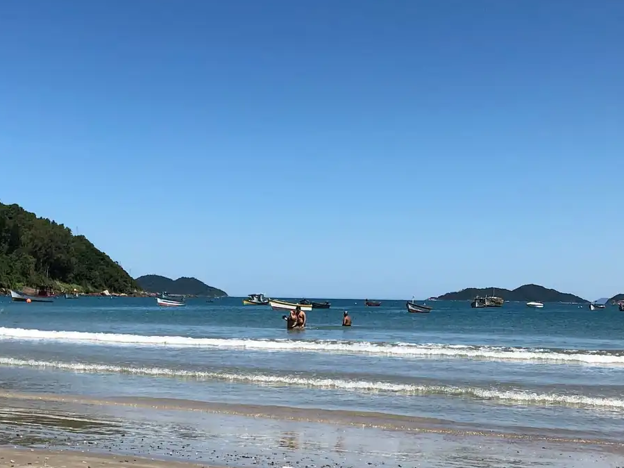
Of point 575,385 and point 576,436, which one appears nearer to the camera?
point 576,436

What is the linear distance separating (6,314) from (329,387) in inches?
2188

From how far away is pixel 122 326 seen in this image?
53492 mm

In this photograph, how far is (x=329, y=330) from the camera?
5055 cm

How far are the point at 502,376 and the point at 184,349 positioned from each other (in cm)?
1267

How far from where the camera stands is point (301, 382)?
19.2m

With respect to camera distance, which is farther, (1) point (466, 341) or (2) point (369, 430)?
(1) point (466, 341)

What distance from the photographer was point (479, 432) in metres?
13.2

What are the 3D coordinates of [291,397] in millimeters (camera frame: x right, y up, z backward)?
(-468, -3446, -16676)

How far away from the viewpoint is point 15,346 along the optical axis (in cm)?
2888

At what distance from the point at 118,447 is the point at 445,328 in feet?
175

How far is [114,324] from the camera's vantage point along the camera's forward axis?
55.4 meters

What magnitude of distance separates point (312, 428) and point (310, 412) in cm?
171

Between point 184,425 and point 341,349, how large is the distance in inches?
787

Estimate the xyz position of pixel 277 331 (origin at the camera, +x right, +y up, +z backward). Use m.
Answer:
(-2.28, -6.19, -49.99)

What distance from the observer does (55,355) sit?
2499 centimetres

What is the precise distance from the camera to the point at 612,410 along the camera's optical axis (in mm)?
16762

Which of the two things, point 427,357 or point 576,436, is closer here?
point 576,436

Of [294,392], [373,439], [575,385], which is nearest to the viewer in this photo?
[373,439]

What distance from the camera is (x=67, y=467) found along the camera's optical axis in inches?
343

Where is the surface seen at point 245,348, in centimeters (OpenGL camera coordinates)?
(-277, -469, -3217)

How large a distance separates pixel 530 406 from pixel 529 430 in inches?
133

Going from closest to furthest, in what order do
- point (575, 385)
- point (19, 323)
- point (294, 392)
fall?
point (294, 392)
point (575, 385)
point (19, 323)
